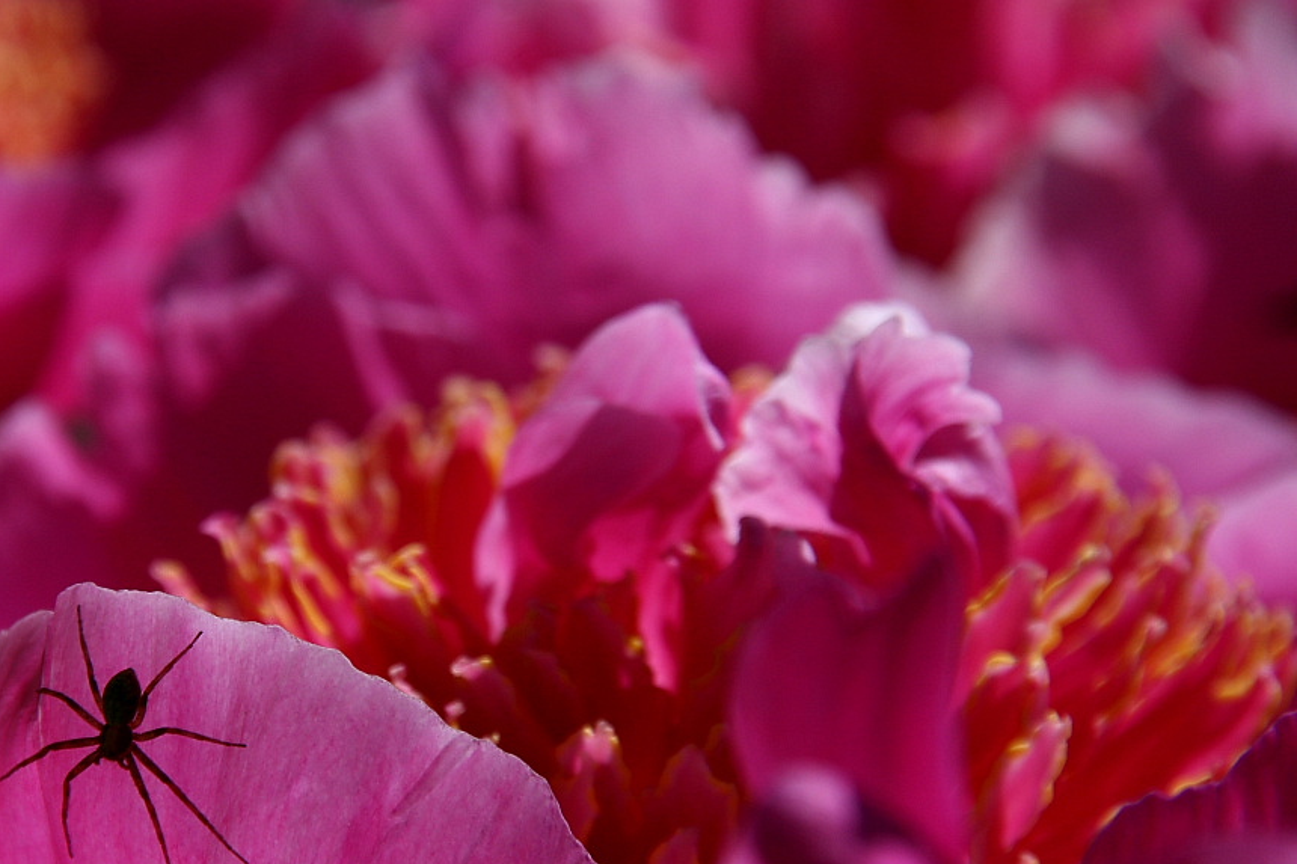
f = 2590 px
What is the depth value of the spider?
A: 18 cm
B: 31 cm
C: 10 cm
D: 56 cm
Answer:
A
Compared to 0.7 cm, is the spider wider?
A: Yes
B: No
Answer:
A
